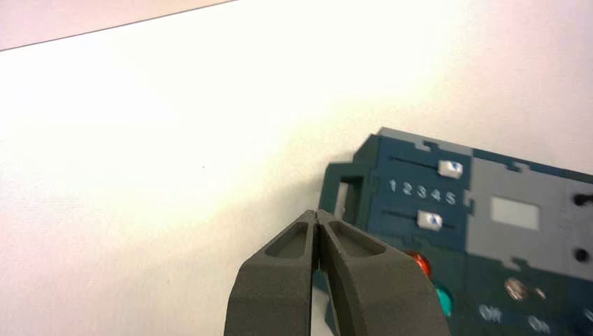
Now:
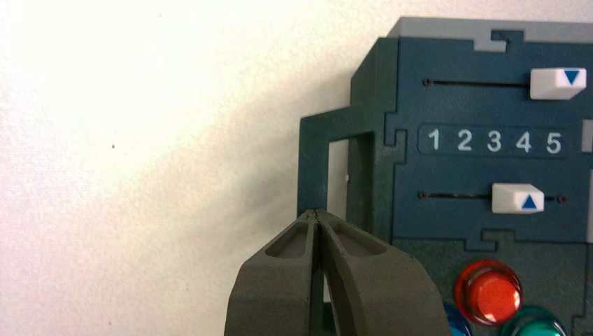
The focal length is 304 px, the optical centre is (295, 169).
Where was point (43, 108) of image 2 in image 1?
[167, 137]
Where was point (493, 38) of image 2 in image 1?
[424, 144]
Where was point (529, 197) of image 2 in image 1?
[436, 219]
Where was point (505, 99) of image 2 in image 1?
[428, 173]
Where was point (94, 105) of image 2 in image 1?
[198, 141]
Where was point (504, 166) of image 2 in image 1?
[425, 204]
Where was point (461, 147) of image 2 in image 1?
[405, 191]
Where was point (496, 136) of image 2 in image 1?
[421, 188]
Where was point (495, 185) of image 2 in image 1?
[419, 211]
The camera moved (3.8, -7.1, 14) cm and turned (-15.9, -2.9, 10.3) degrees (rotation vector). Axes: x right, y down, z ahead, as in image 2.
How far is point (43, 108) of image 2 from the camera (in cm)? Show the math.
In image 1: (167, 137)
Lens distortion: small
With the camera's turn undone = (167, 137) rotated by (15.9, 2.9, -10.3) degrees = (166, 73)
Parallax in x = 166 - 43 = 123 px
Pixels from centre = 166 - 295 = -129 px
Depth = (focal length * move right - pixels from centre * move ahead) / parallax = (304 * 3.8 - (-129) * 14) / 123 = (1155.2 - (-1806)) / 123 = 2961.2 / 123 = 24.1 cm
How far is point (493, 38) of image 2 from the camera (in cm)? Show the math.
In image 1: (424, 144)
Lens distortion: small
With the camera's turn undone = (424, 144) rotated by (15.9, 2.9, -10.3) degrees = (438, 26)
Parallax in x = 438 - 493 = -55 px
Pixels from centre = 438 - 295 = 143 px
Depth = (focal length * move right - pixels from centre * move ahead) / parallax = (304 * 3.8 - 143 * 14) / (-55) = (1155.2 - 2002) / (-55) = -846.8 / (-55) = 15.4 cm
